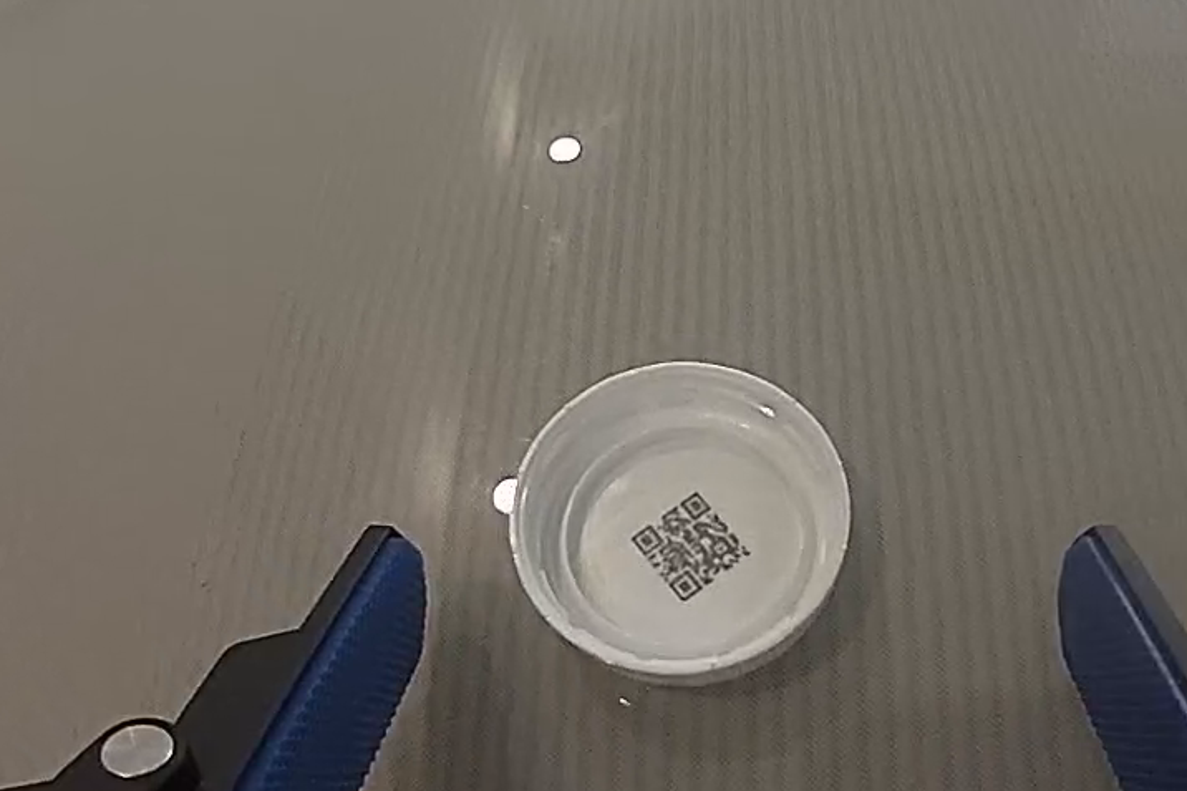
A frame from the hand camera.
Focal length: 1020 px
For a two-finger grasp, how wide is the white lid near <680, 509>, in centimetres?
4.1 cm
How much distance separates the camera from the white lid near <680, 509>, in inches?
5.0 in
